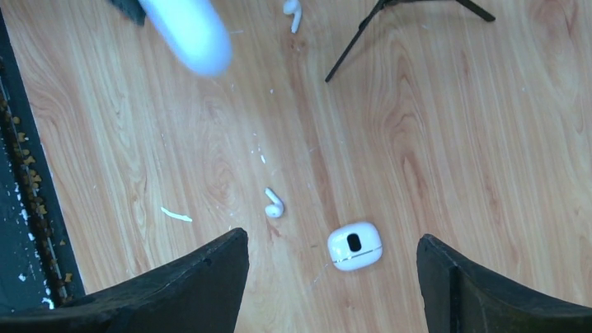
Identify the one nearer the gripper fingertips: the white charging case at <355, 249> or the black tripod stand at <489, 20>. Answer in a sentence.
The white charging case sits closer.
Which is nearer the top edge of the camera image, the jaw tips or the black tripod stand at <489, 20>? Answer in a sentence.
The black tripod stand at <489, 20> is closer to the top edge than the jaw tips.
